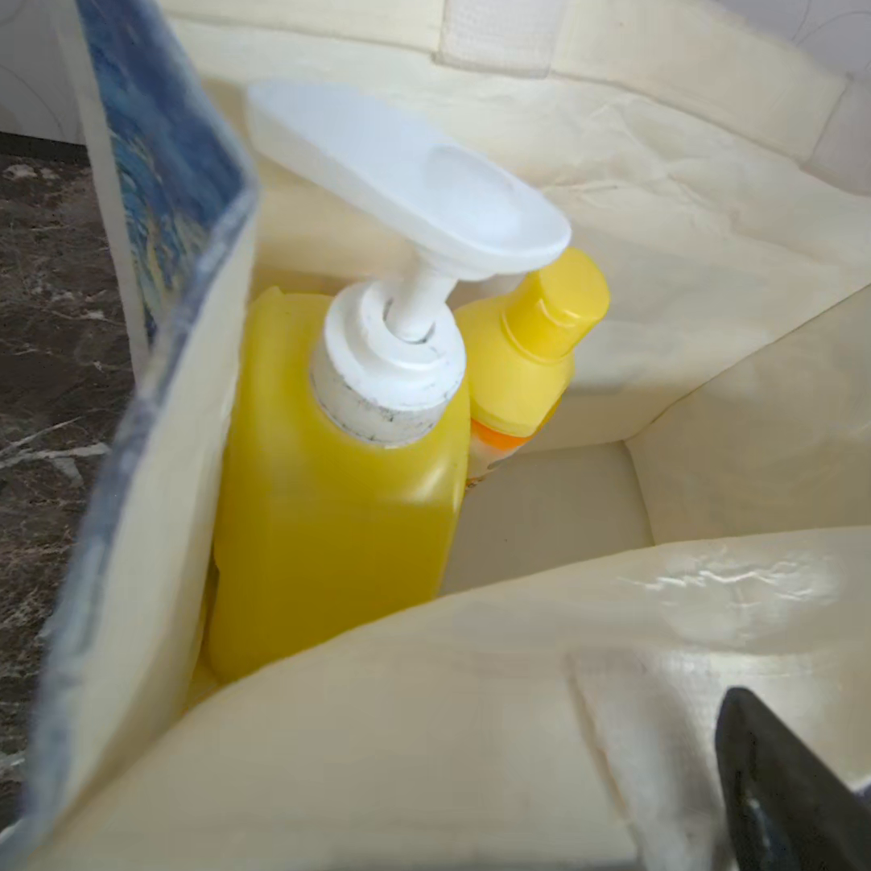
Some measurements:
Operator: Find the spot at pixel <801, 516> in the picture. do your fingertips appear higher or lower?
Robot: lower
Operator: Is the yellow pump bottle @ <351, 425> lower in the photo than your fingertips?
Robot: no
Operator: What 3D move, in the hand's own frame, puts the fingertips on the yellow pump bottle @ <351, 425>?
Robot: left: 0.034 meters; up: 0.028 meters; forward: 0.049 meters
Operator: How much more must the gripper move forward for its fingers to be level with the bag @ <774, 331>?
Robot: approx. 0.254 meters
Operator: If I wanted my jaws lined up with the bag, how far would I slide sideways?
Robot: right: 0.170 meters
